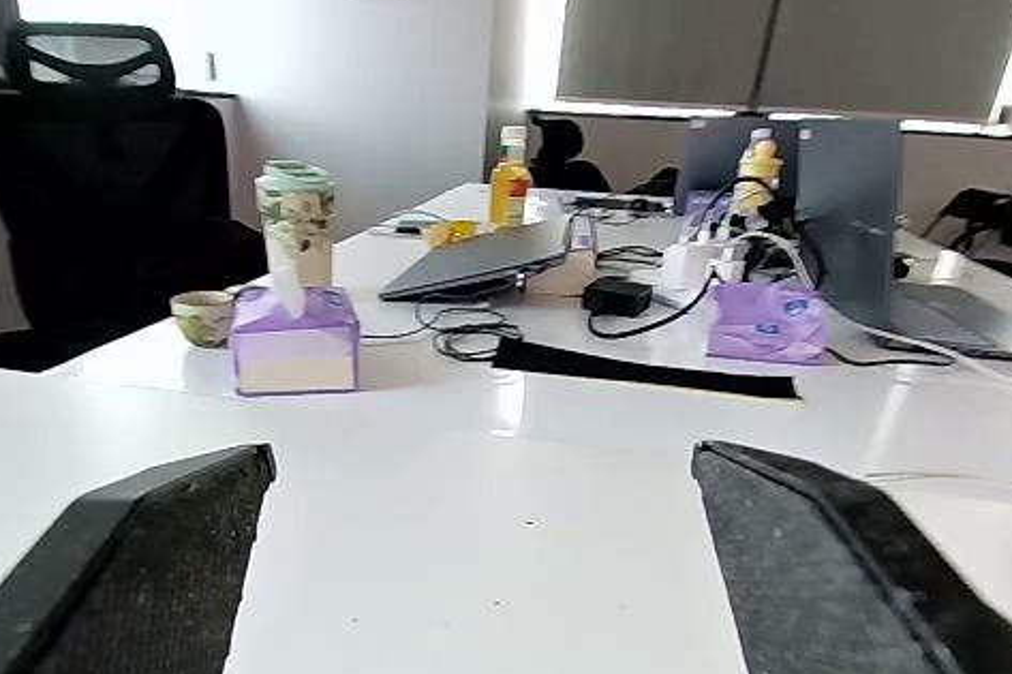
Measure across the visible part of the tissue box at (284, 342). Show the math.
Physical size ≈ 9.9 cm
Edges: (232, 342), (358, 342)
Size in pixels = 358 - 232 = 126 px
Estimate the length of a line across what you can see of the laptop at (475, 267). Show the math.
Physical size ≈ 24.0 cm
Edges: (379, 295), (566, 242)
Size in pixels = sqrt((566 - 379)^2 + (295 - 242)^2) = 194 px
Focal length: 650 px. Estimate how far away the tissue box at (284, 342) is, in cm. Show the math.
Distance from the camera = focal length * physical size / size in pixels = 650 * 9.9 / 126 = 51.1 cm
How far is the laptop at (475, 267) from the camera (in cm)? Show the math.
Distance from the camera = focal length * physical size / size in pixels = 650 * 24.0 / 194 = 80.4 cm
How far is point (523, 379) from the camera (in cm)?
59.4
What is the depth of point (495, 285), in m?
0.813
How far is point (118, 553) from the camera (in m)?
0.062
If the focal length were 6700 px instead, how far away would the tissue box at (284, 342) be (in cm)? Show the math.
Distance from the camera = focal length * physical size / size in pixels = 6700 * 9.9 / 126 = 526.4 cm
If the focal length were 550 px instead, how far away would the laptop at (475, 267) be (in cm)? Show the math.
Distance from the camera = focal length * physical size / size in pixels = 550 * 24.0 / 194 = 68.0 cm
